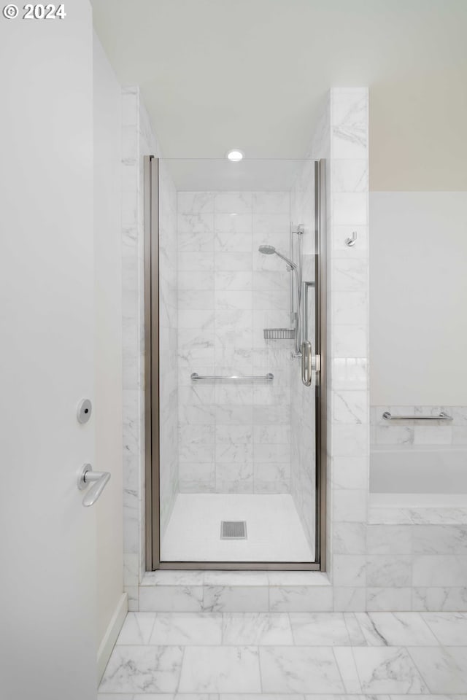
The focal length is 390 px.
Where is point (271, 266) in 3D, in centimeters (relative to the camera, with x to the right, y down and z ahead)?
(20, -44, 203)

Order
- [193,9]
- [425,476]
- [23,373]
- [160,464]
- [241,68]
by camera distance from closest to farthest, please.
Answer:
[23,373] < [193,9] < [241,68] < [160,464] < [425,476]

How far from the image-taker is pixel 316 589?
185cm

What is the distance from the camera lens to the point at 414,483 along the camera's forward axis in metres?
2.94

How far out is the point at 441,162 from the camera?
2613mm

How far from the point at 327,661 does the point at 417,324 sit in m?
2.43

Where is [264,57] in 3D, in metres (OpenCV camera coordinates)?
(0.13, -1.22, 1.62)

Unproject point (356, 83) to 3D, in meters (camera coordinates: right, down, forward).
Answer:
(0.57, -1.24, 1.81)

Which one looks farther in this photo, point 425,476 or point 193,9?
point 425,476

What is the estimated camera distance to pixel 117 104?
1.74 m

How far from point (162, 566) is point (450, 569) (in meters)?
1.39

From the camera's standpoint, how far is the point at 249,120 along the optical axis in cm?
205

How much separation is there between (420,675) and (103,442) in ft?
5.01

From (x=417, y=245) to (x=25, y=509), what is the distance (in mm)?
3258

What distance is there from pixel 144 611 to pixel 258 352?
1360 mm

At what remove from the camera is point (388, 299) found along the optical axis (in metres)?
3.14

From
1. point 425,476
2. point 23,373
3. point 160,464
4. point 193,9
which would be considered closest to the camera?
point 23,373

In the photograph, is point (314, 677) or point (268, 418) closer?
point (314, 677)

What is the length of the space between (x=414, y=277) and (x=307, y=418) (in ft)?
5.96

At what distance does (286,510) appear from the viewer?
211cm

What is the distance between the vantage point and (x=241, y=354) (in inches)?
80.7

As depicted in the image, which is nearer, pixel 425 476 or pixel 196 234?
pixel 196 234

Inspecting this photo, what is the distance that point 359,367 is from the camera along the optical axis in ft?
6.10
